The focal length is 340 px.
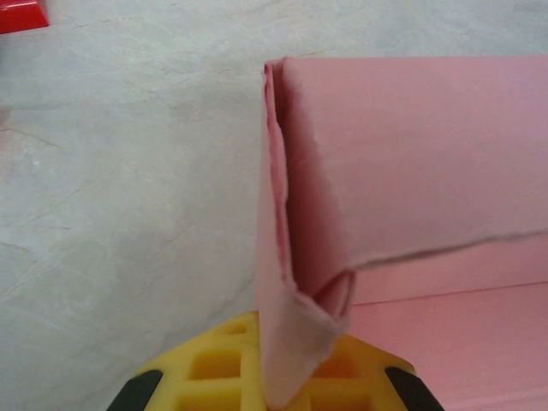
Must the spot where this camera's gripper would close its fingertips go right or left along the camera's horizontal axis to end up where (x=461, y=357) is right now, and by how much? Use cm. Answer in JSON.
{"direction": "right", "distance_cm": 7.6}

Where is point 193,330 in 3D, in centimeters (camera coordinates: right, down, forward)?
(-3.1, 5.1, 13.6)

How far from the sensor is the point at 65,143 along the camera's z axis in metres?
0.169

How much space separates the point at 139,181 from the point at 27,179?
5.3 cm

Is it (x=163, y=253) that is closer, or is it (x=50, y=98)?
(x=163, y=253)

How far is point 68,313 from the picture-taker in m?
0.136

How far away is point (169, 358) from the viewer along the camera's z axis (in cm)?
6.7

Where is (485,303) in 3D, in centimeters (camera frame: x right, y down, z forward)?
(9.3, 4.2, 14.3)

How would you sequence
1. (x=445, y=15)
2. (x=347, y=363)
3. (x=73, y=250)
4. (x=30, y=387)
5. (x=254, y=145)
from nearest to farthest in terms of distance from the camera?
(x=347, y=363) < (x=30, y=387) < (x=73, y=250) < (x=254, y=145) < (x=445, y=15)

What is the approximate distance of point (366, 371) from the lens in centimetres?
6.2

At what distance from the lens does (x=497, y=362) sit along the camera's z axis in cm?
13.2

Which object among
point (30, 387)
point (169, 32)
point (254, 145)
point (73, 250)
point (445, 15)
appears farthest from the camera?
point (445, 15)

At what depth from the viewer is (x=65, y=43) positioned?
0.198 m

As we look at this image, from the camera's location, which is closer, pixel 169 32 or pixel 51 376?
pixel 51 376

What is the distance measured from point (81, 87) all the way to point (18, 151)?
4.8 centimetres

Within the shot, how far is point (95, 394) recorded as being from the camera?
12.5 cm

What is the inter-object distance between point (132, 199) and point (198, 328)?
0.221ft

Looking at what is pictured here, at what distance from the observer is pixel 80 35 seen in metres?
0.201

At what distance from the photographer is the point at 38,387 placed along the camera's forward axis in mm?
125

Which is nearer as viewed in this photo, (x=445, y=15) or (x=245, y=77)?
(x=245, y=77)

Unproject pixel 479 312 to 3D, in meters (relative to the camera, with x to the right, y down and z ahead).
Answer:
(0.089, 0.045, 0.141)

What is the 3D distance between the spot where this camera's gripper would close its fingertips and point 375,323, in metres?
0.060

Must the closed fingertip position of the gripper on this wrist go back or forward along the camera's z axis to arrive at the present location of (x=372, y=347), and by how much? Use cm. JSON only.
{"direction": "back", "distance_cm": 2.1}

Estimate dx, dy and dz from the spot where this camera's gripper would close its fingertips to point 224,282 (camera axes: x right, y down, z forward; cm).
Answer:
(-2.0, -0.3, 5.3)

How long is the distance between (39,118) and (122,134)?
0.045m

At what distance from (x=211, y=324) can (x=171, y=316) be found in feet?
0.056
